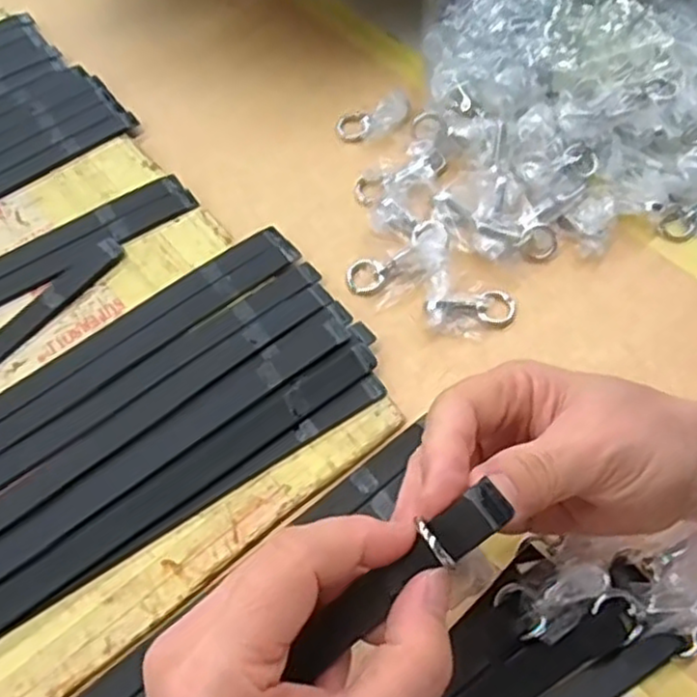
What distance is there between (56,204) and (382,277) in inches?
8.21

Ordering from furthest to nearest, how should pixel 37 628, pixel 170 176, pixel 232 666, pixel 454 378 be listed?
pixel 170 176 → pixel 454 378 → pixel 37 628 → pixel 232 666

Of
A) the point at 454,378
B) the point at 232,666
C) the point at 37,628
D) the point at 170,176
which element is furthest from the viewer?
the point at 170,176

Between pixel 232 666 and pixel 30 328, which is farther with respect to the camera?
pixel 30 328

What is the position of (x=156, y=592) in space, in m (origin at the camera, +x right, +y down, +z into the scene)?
(-0.087, 0.110, 0.324)

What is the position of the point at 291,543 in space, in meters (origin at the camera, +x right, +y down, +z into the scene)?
(-0.017, 0.057, 0.208)

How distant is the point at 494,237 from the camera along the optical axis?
40.2cm

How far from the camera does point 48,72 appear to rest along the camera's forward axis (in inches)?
19.49

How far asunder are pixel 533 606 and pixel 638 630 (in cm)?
4.3

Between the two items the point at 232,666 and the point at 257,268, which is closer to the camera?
the point at 232,666

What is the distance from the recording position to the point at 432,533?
0.225 m

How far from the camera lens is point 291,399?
0.359 meters

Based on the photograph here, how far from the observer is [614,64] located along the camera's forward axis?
1.492 ft

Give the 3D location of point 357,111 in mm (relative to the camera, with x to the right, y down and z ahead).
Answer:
(6, -157, 472)

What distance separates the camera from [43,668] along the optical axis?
0.309 meters

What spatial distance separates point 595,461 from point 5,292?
331 mm

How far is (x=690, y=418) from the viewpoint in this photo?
10.76 inches

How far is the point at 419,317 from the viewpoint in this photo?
0.395m

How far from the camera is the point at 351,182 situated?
0.443 meters

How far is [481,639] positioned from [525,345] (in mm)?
155

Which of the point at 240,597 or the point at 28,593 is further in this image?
the point at 28,593

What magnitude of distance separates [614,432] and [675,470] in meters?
0.030

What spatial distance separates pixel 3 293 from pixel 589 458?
1.080 feet
